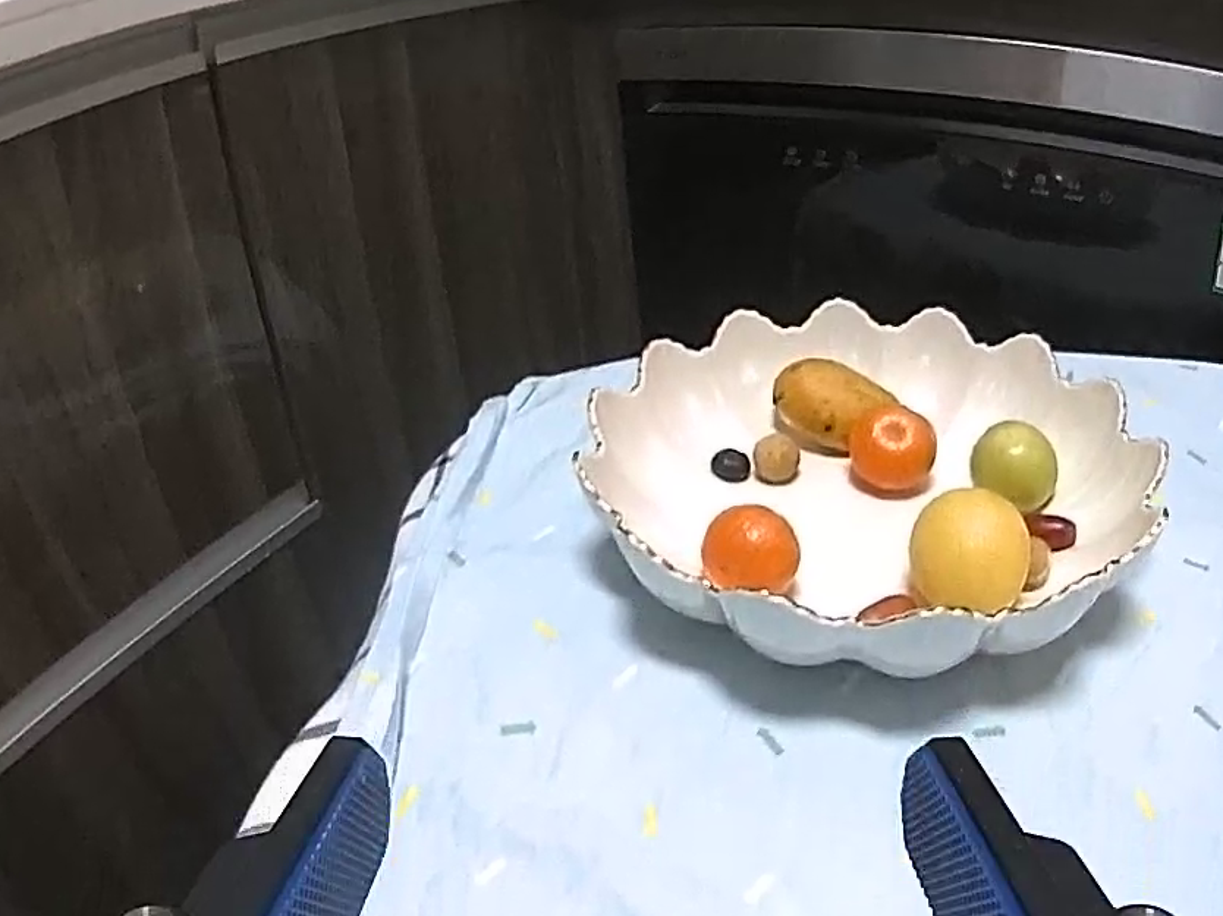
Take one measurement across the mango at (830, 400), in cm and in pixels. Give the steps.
Real span: about 5.2 cm
Opposite edges: (801, 446), (851, 369)
Span in the image = sqrt((851 - 801)^2 + (446 - 369)^2) = 92 px
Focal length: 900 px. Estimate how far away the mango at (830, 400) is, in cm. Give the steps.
Depth = focal length * real span / span in the image = 900 * 5.2 / 92 = 50.9 cm
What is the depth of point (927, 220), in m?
0.692
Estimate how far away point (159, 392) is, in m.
0.507
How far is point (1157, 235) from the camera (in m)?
0.590
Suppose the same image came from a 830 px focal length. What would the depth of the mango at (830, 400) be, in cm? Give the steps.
Depth = focal length * real span / span in the image = 830 * 5.2 / 92 = 46.9 cm
